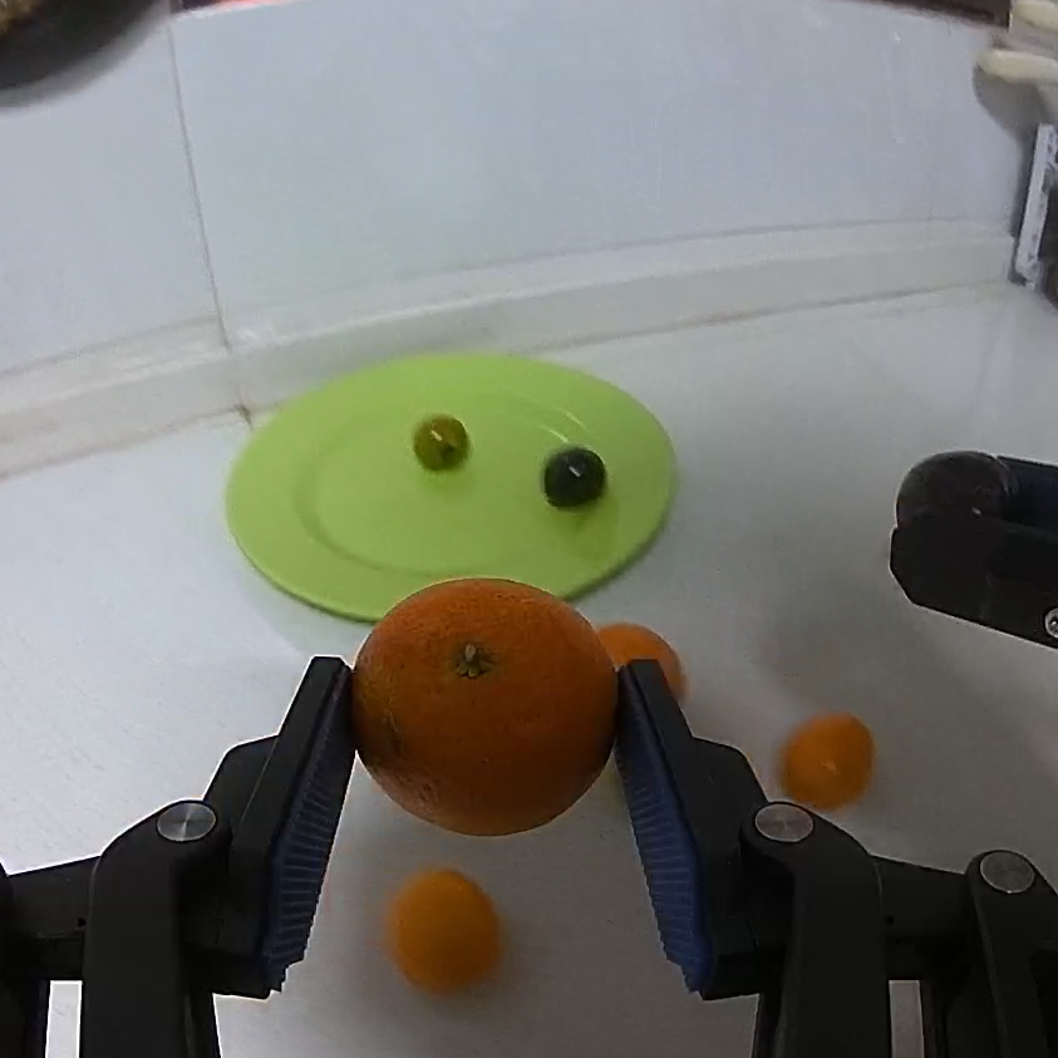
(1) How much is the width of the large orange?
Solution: 3.8 centimeters
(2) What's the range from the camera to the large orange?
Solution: 9.4 centimeters
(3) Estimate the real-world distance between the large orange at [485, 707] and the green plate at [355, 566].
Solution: 23.9 centimeters
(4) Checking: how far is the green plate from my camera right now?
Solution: 32.7 centimeters
